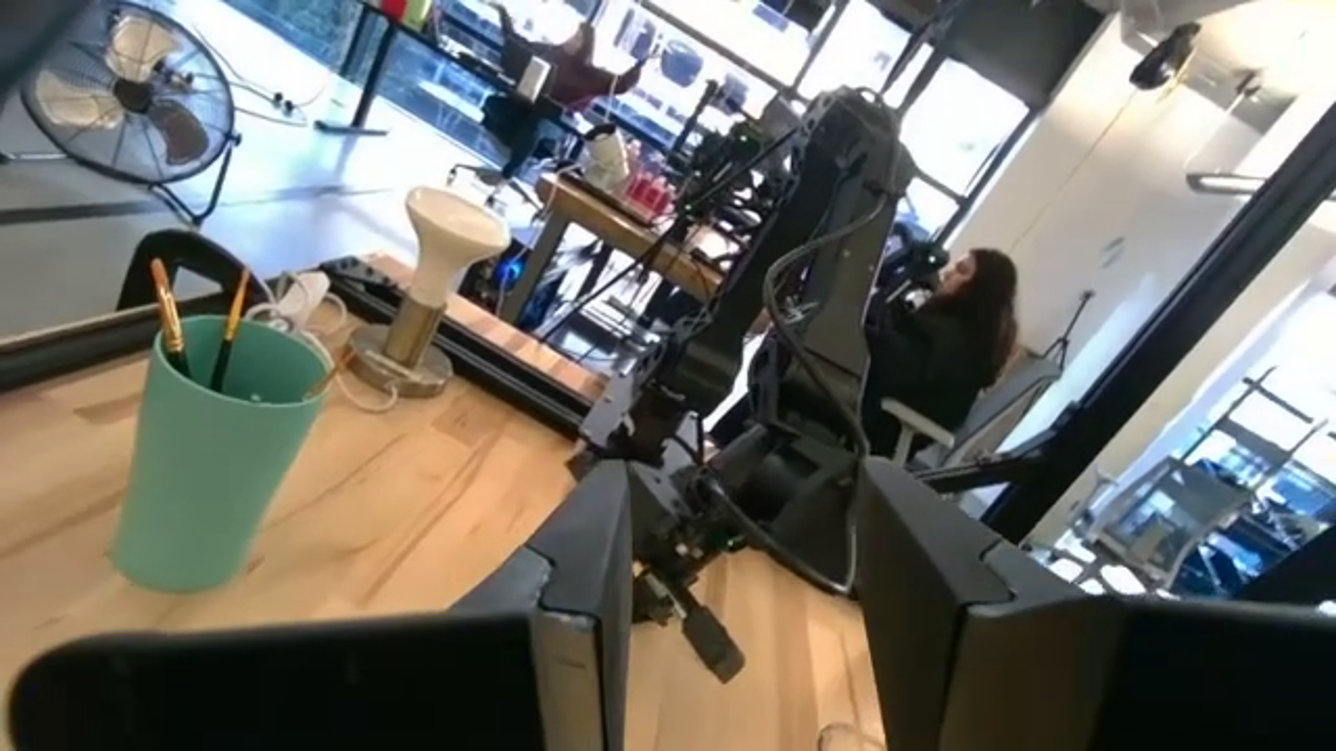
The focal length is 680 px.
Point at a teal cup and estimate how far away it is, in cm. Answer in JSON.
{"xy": [220, 441], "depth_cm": 31.4}
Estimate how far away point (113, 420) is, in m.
0.425
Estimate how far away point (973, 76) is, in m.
4.164
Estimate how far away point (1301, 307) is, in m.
3.855
